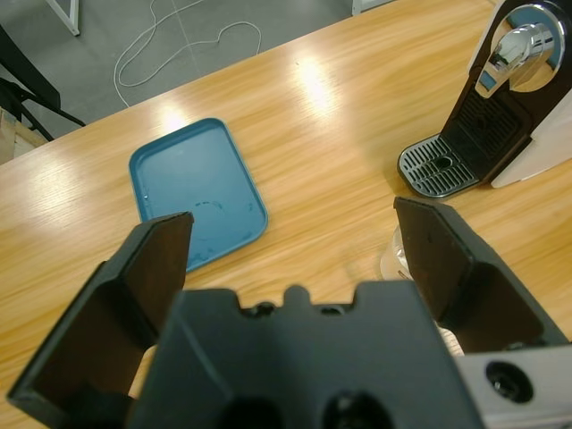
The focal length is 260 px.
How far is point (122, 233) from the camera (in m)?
0.393
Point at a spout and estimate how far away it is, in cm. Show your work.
Position in the image: (514, 49)
Endpoints: (496, 46), (530, 75)
Size in the image = √((530 - 496)² + (75 - 46)²) = 45 px
Real size ≈ 3.5 cm
Depth = focal length × real size / size in the image = 260 × 3.5 / 45 = 20.2 cm
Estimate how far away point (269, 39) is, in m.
1.631
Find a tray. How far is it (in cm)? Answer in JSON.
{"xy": [198, 192], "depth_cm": 40.1}
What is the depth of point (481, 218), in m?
0.332
